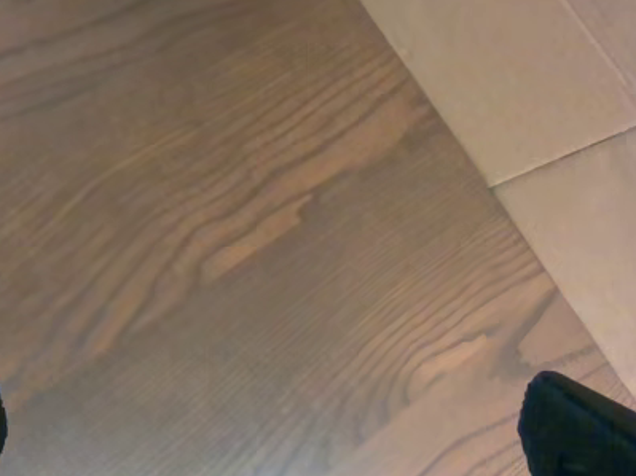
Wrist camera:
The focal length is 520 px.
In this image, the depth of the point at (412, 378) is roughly 45.9 cm.
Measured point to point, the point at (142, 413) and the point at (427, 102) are 37.9 cm apart.
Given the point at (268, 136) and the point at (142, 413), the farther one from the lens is the point at (268, 136).
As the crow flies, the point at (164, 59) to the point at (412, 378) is 35.1 cm.
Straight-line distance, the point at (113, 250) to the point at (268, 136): 16.6 cm.
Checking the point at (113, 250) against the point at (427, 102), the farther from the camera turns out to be the point at (427, 102).
